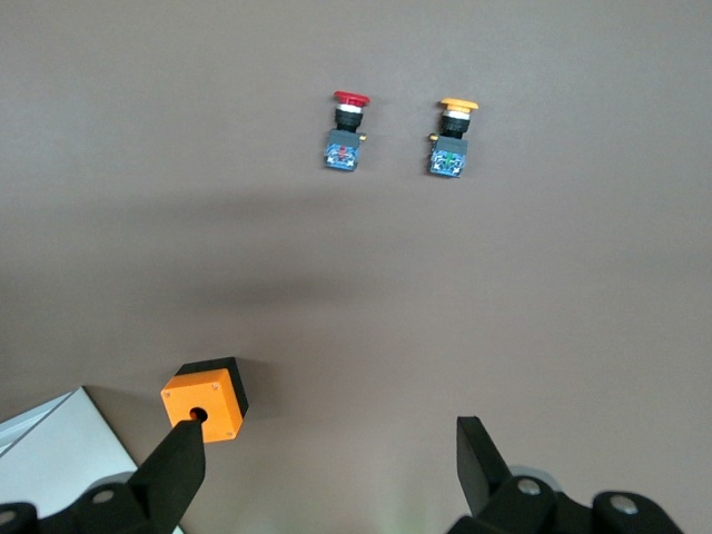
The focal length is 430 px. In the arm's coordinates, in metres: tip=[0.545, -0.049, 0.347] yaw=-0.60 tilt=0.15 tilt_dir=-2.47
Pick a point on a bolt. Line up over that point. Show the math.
Bolt: at (621, 503)
Going straight down, the gripper lands at: (359, 241)
Gap right in the image ≈ 0.072 m
Gap up in the image ≈ 0.025 m (measured in the arm's xy plane; from this camera angle, the point appears below the landing spot)
Image right, in the arm's axes = (cos(yaw), sin(yaw)) = (cos(-0.60), sin(-0.60)) = (0.825, -0.565)
Image up, in the arm's axes = (-sin(yaw), cos(yaw)) = (0.565, 0.825)
Move = gap right · image right + gap up · image up = 0.072 · (0.825, -0.565) + 0.025 · (0.565, 0.825) = (0.074, -0.020) m
Target = tip + move = (0.545, -0.049) + (0.074, -0.020) = (0.619, -0.069) m
Distance to move = √(0.074² + (-0.020)²) = 0.077 m
Lined up before moving (within 0.02 m)? 0.077 ≥ 0.02, so no
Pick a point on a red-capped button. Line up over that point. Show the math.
Red-capped button: at (352, 99)
Going straight down, the gripper lands at: (359, 241)
Gap right in the image ≈ -0.007 m
Gap up in the image ≈ 0.153 m
Image right, in the arm's axes = (cos(yaw), sin(yaw)) = (cos(-0.60), sin(-0.60)) = (0.825, -0.565)
Image up, in the arm's axes = (-sin(yaw), cos(yaw)) = (0.565, 0.825)
Move = gap right · image right + gap up · image up = -0.007 · (0.825, -0.565) + 0.153 · (0.565, 0.825) = (0.081, 0.130) m
Target = tip + move = (0.545, -0.049) + (0.081, 0.130) = (0.626, 0.081) m
Distance to move = √(0.081² + 0.130²) = 0.153 m
Lined up before moving (within 0.02 m)? 0.153 ≥ 0.02, so no
